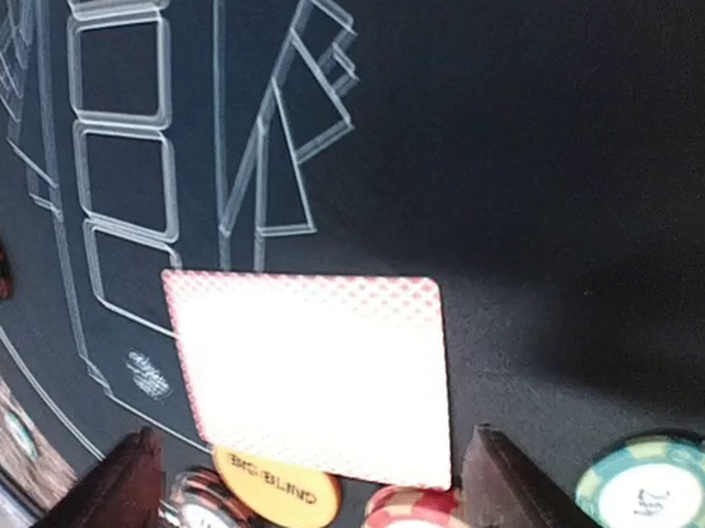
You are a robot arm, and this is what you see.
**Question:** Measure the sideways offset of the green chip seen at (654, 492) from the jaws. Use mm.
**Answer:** Probably 84 millimetres to the right.

